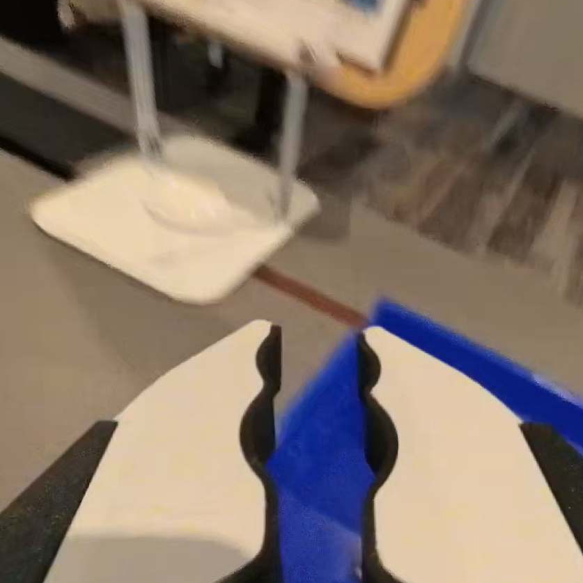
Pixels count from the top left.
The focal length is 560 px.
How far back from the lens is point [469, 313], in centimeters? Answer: 48.5 cm
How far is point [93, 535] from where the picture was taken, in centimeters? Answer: 7.1 cm
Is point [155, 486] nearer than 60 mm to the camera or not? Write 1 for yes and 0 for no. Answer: 0
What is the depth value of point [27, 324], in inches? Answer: 14.9 in
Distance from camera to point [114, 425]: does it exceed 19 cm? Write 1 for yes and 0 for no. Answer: 0
